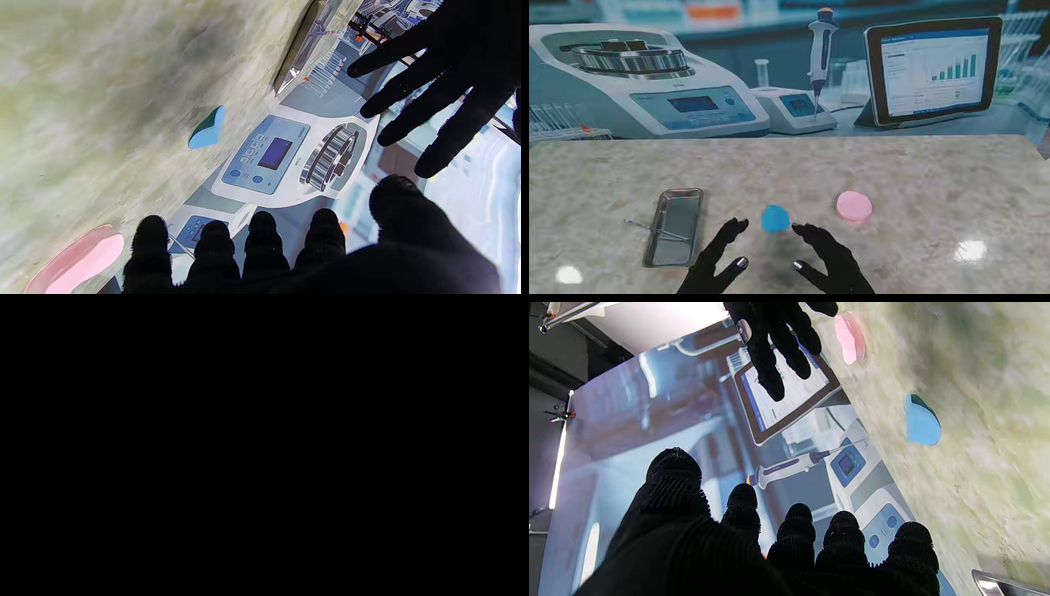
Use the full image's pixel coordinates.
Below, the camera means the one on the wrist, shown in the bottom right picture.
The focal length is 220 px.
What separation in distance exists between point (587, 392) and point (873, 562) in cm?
146.9

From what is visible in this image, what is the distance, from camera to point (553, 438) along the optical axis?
2349 millimetres

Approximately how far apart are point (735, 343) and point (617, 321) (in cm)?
301.7

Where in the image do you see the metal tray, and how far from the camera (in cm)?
(1009,584), 23.2 cm

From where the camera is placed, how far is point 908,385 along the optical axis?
0.987 ft

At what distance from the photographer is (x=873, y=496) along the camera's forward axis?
645mm

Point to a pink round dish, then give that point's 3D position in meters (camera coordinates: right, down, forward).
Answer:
[850,338], at (0.111, -0.190, 0.389)

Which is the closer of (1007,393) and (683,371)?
(1007,393)

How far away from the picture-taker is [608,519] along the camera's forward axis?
0.818 meters

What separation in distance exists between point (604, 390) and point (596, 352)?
3001 millimetres

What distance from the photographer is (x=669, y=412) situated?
3.217 feet

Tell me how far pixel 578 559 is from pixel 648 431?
0.521 meters

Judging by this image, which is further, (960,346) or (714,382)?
(714,382)

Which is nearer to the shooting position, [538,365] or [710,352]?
[710,352]

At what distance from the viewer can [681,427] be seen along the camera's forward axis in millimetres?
932

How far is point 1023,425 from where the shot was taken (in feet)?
0.517

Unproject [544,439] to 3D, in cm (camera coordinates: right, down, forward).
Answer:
(-248.6, -8.0, 222.8)

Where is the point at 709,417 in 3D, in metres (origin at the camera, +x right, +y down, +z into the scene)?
(-0.323, -0.130, 0.923)

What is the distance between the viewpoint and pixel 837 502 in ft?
2.153
